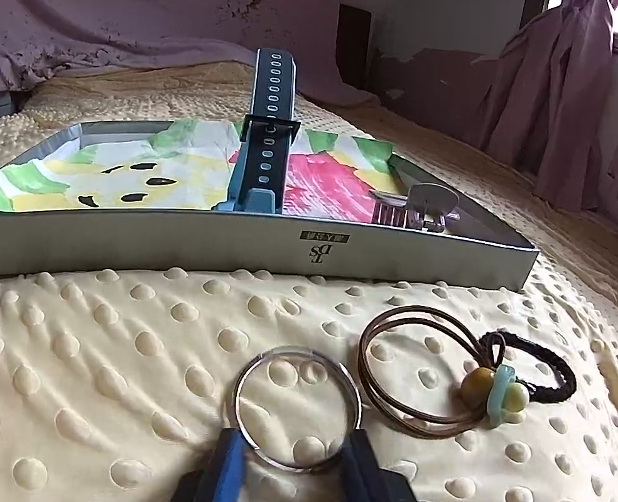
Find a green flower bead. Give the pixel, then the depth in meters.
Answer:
(497, 396), 0.122 meters

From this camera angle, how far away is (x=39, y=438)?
81 mm

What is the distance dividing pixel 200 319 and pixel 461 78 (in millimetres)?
1444

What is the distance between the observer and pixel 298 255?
0.179 metres

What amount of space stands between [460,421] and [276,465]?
6.8 centimetres

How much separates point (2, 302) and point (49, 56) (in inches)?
50.89

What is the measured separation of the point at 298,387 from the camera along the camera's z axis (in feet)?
0.409

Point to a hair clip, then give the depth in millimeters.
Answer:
(416, 206), 223 millimeters

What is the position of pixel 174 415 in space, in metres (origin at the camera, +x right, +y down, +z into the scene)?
(-0.041, 0.048, 0.103)

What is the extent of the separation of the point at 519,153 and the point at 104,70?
4.155ft

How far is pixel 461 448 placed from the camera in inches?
4.41

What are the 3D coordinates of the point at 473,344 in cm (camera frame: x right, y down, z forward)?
(7.7, 4.0, 16.4)

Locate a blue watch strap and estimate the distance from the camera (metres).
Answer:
(271,112), 0.167 metres

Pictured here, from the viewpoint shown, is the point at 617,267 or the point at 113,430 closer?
the point at 113,430

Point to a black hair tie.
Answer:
(550, 393)

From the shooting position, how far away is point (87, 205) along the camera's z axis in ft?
0.728

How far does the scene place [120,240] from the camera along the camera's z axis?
0.495ft

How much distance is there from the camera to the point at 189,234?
0.159 meters

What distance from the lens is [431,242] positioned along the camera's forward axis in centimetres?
19.4

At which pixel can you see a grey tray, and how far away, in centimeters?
[235,256], 17.0 centimeters

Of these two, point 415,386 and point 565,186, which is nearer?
point 415,386

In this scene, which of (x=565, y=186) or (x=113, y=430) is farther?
(x=565, y=186)
